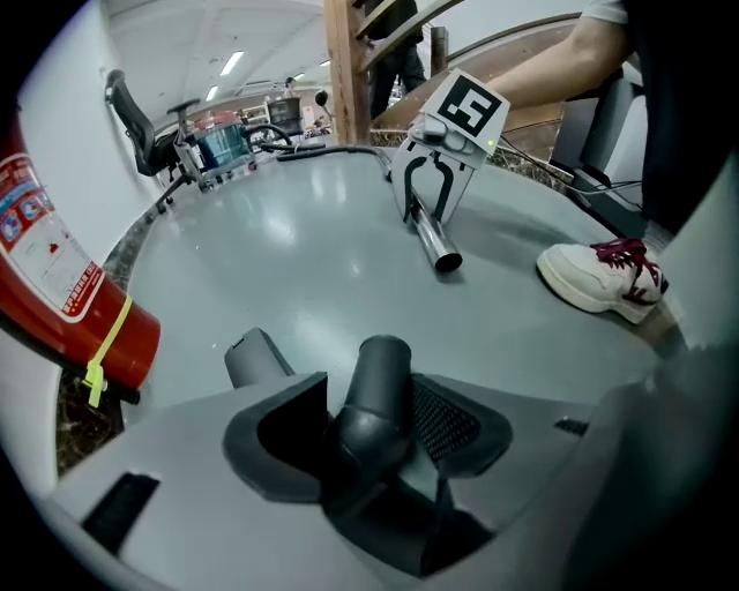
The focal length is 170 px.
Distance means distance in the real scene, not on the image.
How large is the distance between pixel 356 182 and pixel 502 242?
1.265ft

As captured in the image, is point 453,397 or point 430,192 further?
point 430,192

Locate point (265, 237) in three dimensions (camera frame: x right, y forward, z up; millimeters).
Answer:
(-191, 283, 100)

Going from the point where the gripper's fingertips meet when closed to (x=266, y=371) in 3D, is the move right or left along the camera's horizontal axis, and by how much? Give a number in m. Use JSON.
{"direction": "left", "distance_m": 0.094}

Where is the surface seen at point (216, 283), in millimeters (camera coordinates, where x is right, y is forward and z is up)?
(-233, 215, 13)

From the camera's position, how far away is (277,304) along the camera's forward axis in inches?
7.34

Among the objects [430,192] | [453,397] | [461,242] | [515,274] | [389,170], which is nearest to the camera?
[453,397]

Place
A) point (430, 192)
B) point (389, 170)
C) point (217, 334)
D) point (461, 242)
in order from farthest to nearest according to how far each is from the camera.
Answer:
point (389, 170) → point (430, 192) → point (461, 242) → point (217, 334)

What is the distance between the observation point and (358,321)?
0.555ft

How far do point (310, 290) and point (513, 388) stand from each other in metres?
0.230

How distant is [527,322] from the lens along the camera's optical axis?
153mm

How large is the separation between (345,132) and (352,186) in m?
0.829

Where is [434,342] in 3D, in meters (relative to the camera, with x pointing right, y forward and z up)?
(0.060, 0.151, -0.046)

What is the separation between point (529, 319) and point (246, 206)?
25.73 inches

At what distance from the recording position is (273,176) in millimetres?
618

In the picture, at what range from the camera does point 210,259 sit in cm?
25.8

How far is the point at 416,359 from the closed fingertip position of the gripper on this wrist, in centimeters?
4.6

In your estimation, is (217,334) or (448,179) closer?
(217,334)

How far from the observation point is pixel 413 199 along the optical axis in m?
0.255

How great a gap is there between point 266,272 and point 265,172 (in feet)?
2.827

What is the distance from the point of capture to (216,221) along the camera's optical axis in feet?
1.230

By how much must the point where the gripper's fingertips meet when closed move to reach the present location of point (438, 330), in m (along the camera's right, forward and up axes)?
(0.058, 0.048, 0.016)

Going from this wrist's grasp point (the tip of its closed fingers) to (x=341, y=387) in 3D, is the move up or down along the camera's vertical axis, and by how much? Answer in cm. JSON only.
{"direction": "down", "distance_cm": 2.5}

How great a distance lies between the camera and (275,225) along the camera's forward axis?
0.306 m

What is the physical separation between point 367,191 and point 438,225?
24.7cm

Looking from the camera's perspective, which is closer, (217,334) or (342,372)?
(342,372)

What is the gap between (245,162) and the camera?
81.3 cm
